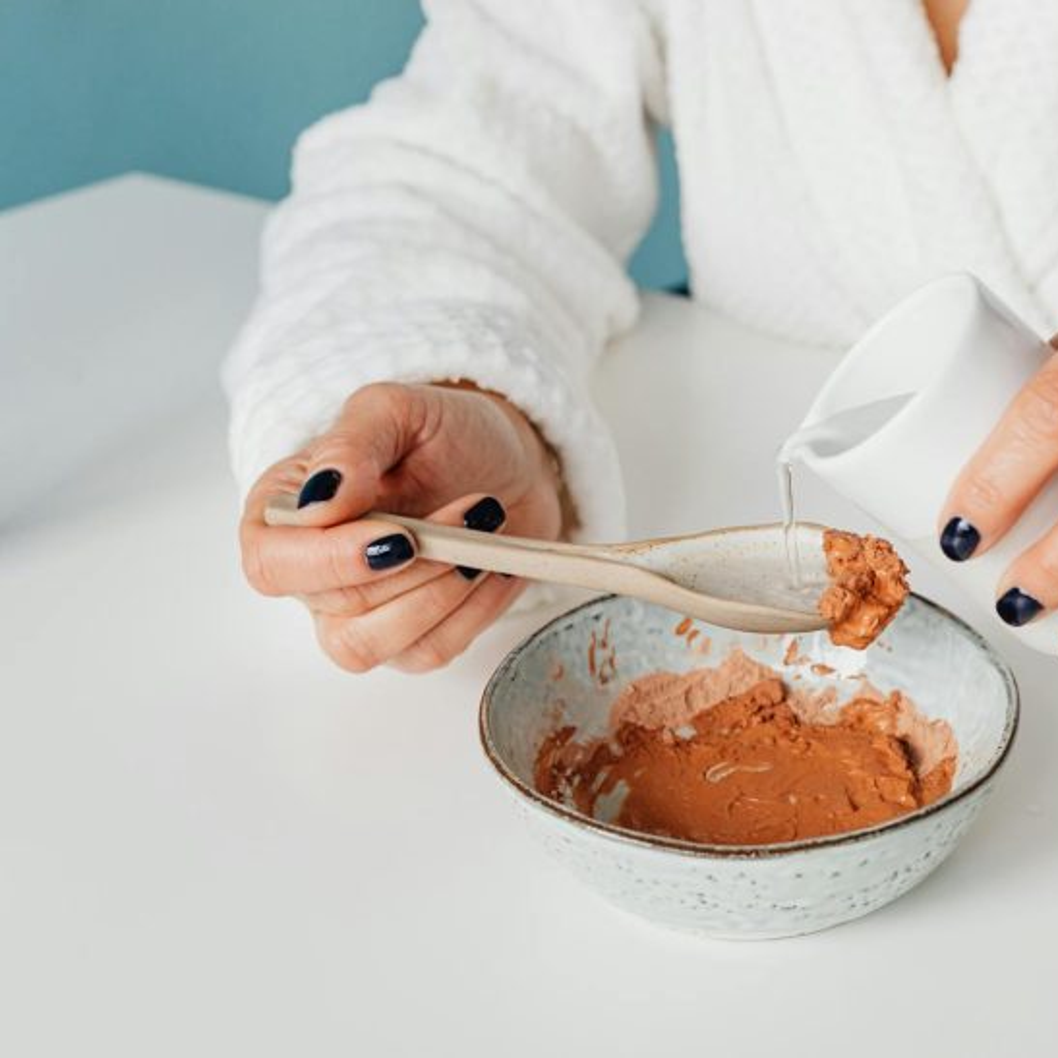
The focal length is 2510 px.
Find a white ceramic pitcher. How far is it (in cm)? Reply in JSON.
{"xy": [939, 430], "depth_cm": 58.1}
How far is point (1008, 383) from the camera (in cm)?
58.7
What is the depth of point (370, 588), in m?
0.703
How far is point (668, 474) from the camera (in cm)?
85.4
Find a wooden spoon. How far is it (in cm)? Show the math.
Location: (645, 565)
Edge pixels: (265, 519), (822, 588)
Span in the image = sqrt((822 - 265)^2 + (588 - 519)^2) = 561 px
Actual span ≈ 15.1 cm
Distance = focal length * actual span / span in the image = 2510 * 15.1 / 561 = 67.6 cm
